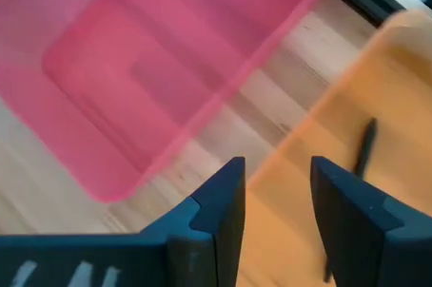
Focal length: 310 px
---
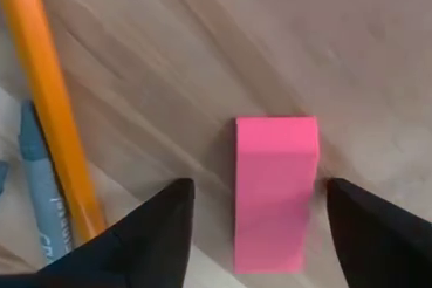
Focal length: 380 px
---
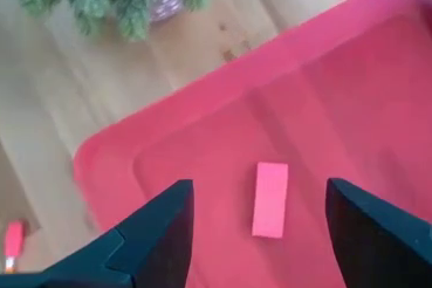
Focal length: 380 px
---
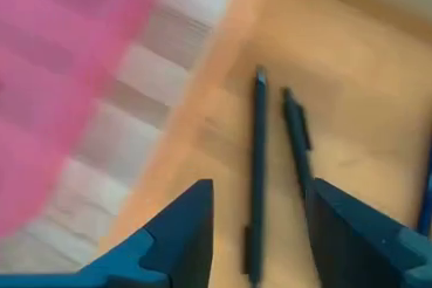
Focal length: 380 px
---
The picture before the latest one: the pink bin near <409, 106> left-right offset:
11.9 centimeters right.
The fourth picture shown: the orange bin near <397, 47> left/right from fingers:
10.1 centimeters right.
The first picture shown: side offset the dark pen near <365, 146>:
9.0 centimeters right.
